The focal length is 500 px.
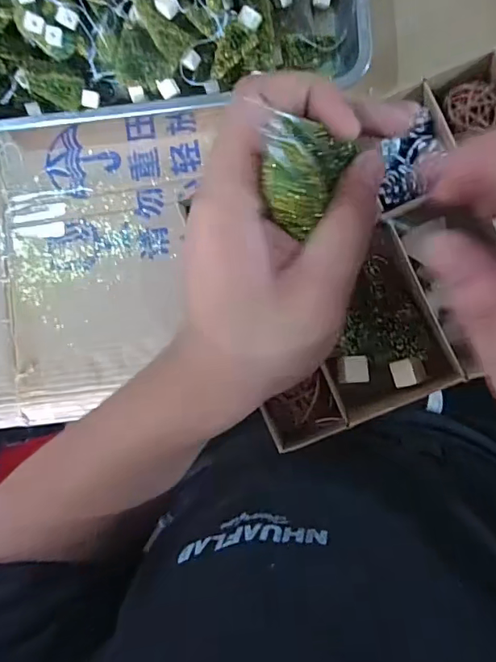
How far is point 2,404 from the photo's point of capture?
597mm

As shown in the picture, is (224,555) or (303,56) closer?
(224,555)

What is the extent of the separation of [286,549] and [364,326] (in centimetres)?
12.9

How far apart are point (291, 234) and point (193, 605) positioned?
16.6cm

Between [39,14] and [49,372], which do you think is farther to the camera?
[49,372]

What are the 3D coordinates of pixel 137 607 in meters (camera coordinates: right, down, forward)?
(-0.048, 0.121, 0.238)

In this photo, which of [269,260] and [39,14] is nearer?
[269,260]

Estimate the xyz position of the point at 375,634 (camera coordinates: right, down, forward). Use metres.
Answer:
(0.049, 0.113, 0.200)

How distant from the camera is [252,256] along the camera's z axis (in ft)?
0.60

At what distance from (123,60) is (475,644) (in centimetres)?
51.9

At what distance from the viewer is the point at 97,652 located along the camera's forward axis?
0.720ft

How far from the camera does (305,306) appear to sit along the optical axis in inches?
7.36

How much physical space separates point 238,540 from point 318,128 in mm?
189

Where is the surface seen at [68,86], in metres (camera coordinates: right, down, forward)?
(-0.184, -0.253, 0.497)

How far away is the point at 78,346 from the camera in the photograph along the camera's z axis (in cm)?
57.5

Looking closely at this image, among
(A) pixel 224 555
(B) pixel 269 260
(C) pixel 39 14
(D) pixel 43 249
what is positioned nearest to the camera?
(B) pixel 269 260

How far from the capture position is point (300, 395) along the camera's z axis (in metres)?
0.29

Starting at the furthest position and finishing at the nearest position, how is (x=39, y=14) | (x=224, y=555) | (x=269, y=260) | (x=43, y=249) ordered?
(x=43, y=249), (x=39, y=14), (x=224, y=555), (x=269, y=260)

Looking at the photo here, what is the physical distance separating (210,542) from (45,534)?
10.1 cm

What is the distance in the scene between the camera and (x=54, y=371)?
1.928 ft

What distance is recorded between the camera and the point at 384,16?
504mm

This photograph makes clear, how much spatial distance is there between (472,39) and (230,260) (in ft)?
1.61

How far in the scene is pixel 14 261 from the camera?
0.58 m
